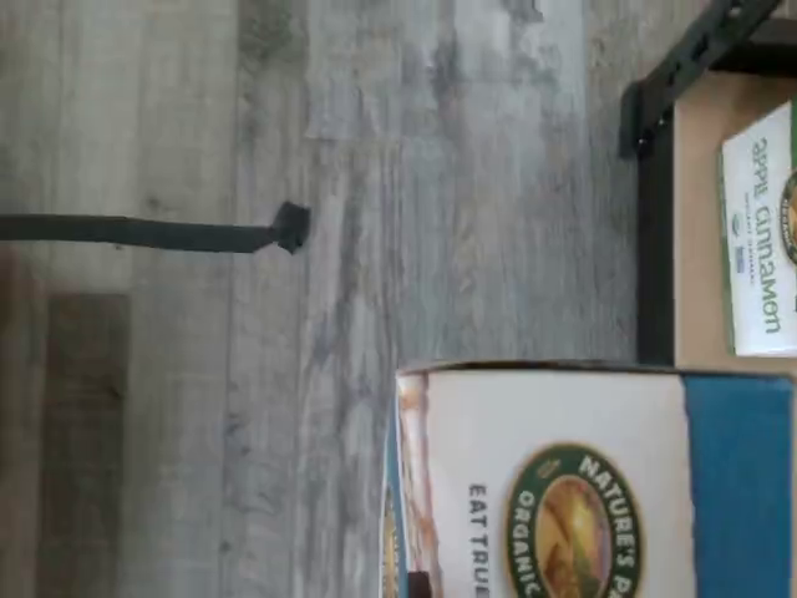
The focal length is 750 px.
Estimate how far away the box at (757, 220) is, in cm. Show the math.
Physical size ≈ 12.6 cm
Edge pixels: (757, 121), (757, 355)
Apparent size = 355 − 121 = 234 px
Depth = focal length × physical size / apparent size = 750 × 12.6 / 234 = 40.4 cm
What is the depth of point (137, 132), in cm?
52.8
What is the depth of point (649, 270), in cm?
49.7
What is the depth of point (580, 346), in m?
0.52
